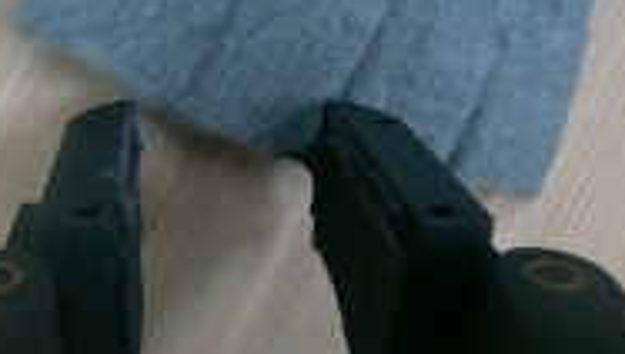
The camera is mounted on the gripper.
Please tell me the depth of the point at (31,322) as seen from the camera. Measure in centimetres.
6.2 cm, roughly.
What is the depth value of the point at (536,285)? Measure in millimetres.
Close to 75 mm.
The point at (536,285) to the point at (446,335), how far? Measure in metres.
0.012 m
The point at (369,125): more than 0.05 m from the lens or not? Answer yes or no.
yes
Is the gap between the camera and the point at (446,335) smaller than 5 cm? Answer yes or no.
no
